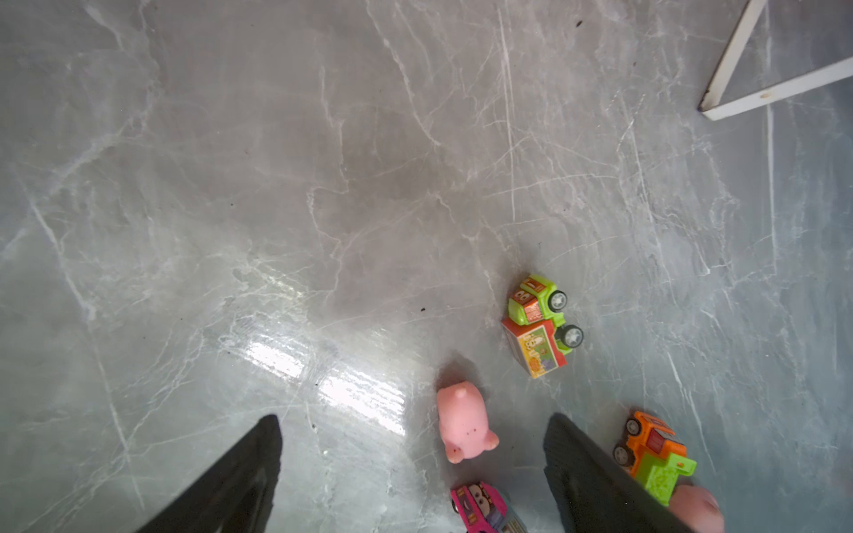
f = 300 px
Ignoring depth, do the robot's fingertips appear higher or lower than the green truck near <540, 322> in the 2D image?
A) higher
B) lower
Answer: B)
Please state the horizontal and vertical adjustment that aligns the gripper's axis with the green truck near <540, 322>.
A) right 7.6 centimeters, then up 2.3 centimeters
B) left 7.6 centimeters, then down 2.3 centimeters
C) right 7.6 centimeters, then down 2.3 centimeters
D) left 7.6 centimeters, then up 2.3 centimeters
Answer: C)
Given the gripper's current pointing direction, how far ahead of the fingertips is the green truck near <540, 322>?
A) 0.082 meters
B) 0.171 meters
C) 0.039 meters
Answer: A)
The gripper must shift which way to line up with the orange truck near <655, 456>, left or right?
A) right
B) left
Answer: A)
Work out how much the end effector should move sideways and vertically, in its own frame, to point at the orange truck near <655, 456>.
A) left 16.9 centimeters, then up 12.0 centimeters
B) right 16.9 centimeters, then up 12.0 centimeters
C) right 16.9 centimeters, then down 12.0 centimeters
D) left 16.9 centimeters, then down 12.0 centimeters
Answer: C)
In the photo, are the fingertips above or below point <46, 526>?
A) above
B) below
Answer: A)
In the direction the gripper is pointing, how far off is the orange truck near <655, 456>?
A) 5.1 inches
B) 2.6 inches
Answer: B)
